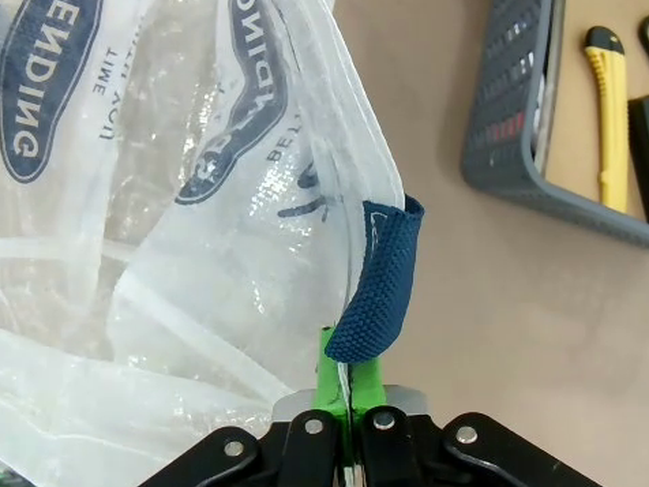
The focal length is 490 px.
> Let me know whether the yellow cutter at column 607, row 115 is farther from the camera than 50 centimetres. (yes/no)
No.
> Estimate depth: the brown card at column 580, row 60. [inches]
Approx. 14.1 inches.
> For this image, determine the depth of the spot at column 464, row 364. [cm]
Approx. 36.4 centimetres.
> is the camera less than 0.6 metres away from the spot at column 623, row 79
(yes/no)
Yes.
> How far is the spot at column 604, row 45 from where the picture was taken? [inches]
Approx. 13.6 inches.
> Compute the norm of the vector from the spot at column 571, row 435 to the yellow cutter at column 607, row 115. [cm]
Approx. 27.6 centimetres.
